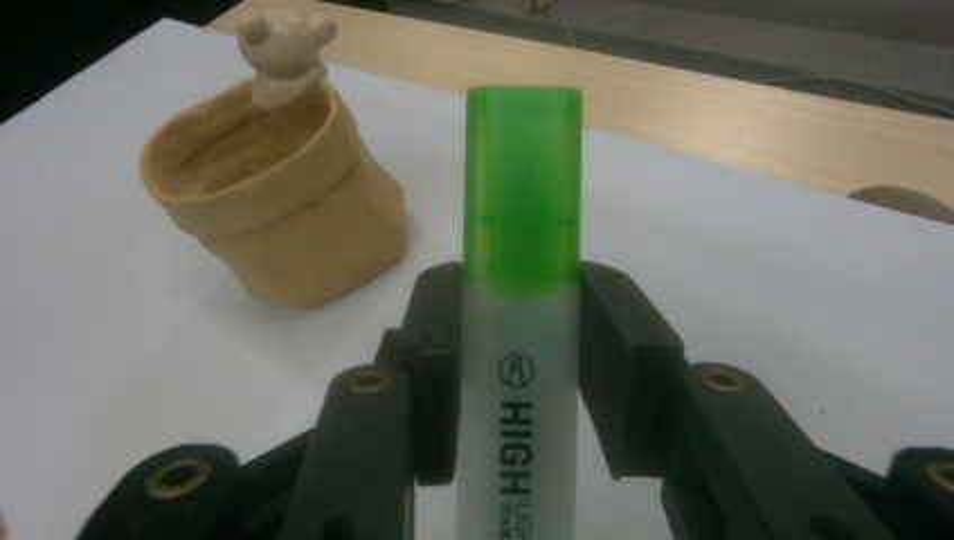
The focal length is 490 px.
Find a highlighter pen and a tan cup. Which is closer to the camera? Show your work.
Highlighter pen: pixel (525, 124), depth: about 9.1 cm
Tan cup: pixel (266, 181), depth: about 16.1 cm
Comparison: 9.1 < 16.1
Closer to the camera: highlighter pen
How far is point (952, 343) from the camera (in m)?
0.18
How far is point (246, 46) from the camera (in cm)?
17.1
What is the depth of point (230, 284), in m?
0.25
